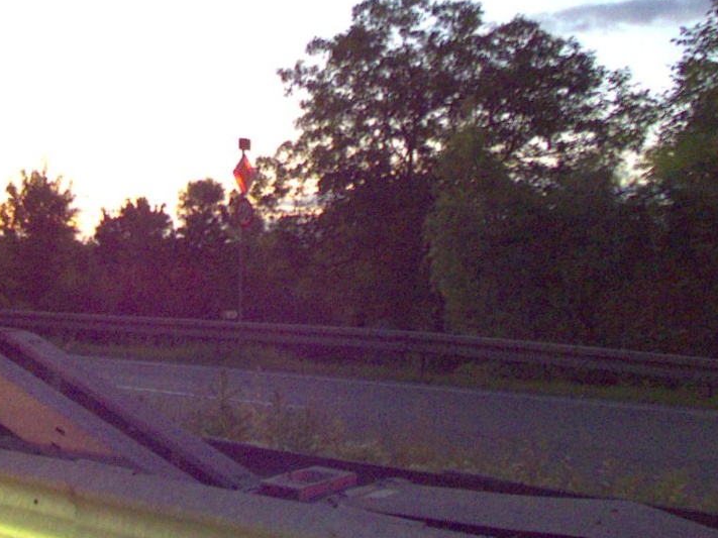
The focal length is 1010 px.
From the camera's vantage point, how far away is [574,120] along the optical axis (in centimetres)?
3483

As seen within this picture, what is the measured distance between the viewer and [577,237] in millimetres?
19797

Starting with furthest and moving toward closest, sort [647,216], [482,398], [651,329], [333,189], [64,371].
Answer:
[333,189]
[647,216]
[651,329]
[64,371]
[482,398]

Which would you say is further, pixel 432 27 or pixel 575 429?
pixel 432 27

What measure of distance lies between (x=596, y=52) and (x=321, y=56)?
878 cm

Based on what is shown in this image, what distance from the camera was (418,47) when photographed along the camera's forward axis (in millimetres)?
35997

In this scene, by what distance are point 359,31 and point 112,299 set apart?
45.0 feet

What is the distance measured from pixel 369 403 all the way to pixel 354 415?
156 centimetres

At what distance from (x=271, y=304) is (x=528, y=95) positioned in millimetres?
10316

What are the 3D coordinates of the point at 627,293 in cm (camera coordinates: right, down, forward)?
(435, 38, 1853)

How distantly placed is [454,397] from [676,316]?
5.63m

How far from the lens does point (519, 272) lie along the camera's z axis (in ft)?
64.6

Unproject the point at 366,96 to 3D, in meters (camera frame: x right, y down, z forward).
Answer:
(0.14, -5.62, 34.40)

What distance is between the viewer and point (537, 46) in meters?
35.5

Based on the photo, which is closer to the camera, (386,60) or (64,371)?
(64,371)

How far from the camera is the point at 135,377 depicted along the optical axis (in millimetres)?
15367

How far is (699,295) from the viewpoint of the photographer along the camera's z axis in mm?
18128

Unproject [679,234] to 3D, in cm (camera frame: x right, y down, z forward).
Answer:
(542, -62, 1949)

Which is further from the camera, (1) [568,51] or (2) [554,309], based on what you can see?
(1) [568,51]

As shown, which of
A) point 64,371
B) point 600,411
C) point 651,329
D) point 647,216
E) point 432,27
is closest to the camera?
point 600,411

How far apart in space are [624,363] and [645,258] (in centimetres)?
442

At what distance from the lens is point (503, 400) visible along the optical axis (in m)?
14.2

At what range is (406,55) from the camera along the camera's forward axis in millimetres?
35634
